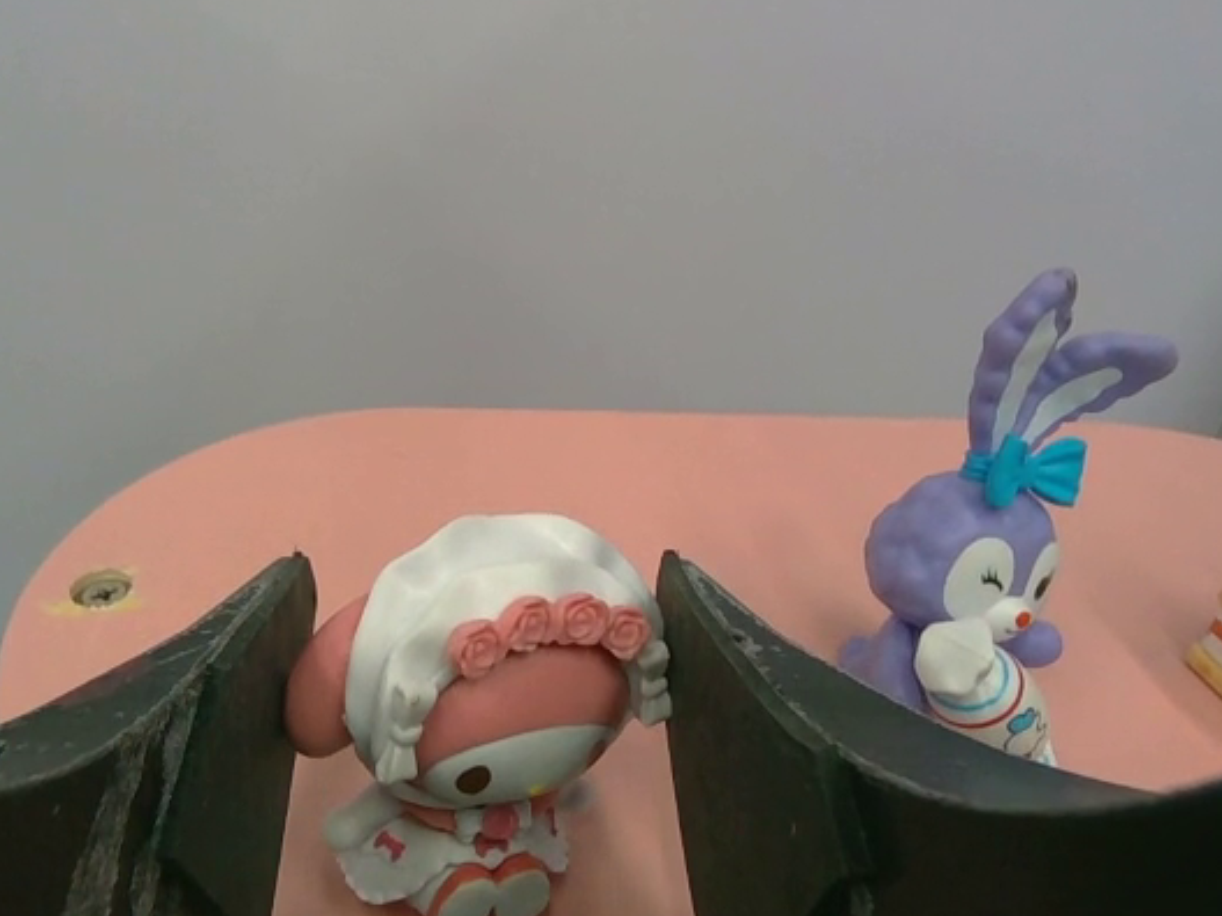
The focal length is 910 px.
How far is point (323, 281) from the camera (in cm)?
49.0
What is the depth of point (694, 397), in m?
0.55
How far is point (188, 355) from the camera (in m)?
0.50
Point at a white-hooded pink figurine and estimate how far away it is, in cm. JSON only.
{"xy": [495, 659], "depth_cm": 11.7}
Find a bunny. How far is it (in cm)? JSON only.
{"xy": [958, 555], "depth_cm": 15.5}
